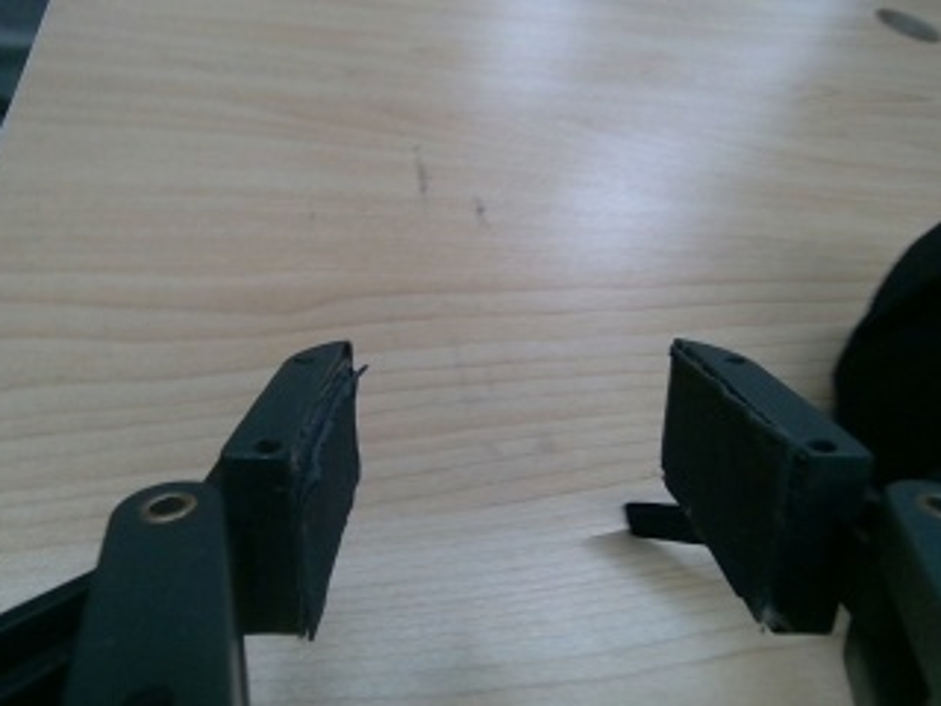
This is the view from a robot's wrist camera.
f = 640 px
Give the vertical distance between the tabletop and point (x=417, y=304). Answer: Its height is 0.0 inches.
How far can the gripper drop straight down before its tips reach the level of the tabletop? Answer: I'd estimate 2.7 inches.
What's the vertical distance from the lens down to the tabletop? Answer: The camera is at 6.1 inches.
